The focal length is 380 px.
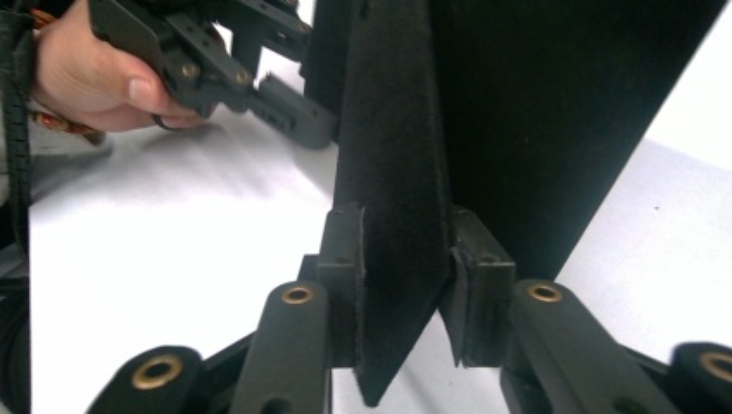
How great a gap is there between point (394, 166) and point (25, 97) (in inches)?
9.52

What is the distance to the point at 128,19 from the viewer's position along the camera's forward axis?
158 millimetres

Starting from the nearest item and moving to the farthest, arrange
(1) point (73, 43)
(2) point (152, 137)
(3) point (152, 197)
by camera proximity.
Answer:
(1) point (73, 43) → (3) point (152, 197) → (2) point (152, 137)

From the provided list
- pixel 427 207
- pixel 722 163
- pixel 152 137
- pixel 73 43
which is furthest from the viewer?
pixel 152 137

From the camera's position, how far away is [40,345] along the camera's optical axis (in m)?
0.176

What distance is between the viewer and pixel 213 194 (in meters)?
0.222

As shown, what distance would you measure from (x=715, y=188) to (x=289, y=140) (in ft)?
0.710

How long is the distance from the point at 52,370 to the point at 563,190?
21.5 cm

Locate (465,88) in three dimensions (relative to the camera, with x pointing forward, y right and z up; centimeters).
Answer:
(10.2, 2.7, 3.2)

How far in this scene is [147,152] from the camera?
268mm

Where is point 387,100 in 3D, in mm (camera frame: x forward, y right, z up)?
(96, 6, 27)

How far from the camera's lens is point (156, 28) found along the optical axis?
0.517ft

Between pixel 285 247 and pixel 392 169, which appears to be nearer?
pixel 392 169

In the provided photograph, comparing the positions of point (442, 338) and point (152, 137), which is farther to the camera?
point (152, 137)

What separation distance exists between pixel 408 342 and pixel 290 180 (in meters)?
0.148

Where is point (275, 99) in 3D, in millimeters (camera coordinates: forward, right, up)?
(180, -43, 52)

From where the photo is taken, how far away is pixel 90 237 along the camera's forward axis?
22.0 centimetres

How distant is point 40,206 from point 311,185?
0.195 m

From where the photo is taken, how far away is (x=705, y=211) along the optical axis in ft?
0.490

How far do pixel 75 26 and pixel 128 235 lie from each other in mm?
110

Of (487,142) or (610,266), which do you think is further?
(610,266)

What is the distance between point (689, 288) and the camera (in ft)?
0.432

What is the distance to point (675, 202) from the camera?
15.5cm
